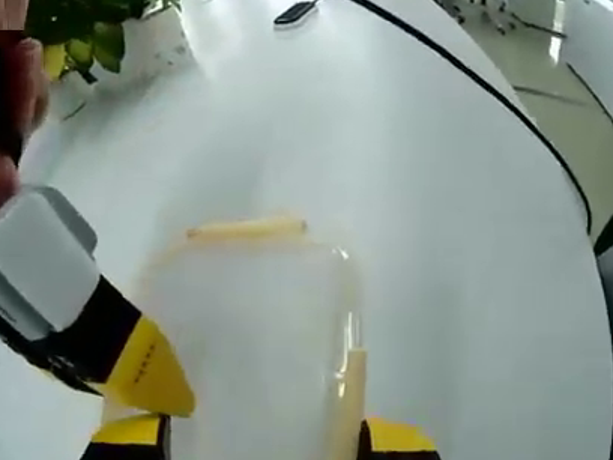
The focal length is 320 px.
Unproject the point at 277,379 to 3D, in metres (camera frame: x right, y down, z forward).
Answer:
(-0.017, 0.092, 0.180)

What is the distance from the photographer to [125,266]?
0.25m

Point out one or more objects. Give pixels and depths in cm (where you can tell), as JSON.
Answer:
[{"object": "clear plastic container", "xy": [257, 382]}, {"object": "potted plant", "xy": [98, 8]}, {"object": "white table", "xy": [436, 173], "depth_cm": 24.6}, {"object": "black cable", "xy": [455, 62]}]

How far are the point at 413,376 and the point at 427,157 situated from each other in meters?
0.18

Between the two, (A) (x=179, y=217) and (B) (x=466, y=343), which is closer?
(B) (x=466, y=343)

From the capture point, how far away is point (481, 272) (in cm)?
19.4

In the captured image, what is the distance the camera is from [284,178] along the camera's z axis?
10.60 inches

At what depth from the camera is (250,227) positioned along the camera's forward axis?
0.811 ft

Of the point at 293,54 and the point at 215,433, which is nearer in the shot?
the point at 215,433

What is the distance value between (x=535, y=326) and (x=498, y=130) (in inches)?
7.60

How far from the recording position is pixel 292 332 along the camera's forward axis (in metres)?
0.20

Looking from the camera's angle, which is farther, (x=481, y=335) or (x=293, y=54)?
(x=293, y=54)

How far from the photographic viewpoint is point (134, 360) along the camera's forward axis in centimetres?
7.3

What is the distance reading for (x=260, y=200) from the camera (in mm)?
260

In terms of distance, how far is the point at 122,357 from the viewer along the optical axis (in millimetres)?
69

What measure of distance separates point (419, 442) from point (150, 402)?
3.48 inches

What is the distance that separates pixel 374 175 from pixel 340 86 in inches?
5.67

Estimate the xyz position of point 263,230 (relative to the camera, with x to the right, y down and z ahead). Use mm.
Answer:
(-33, 0, 243)
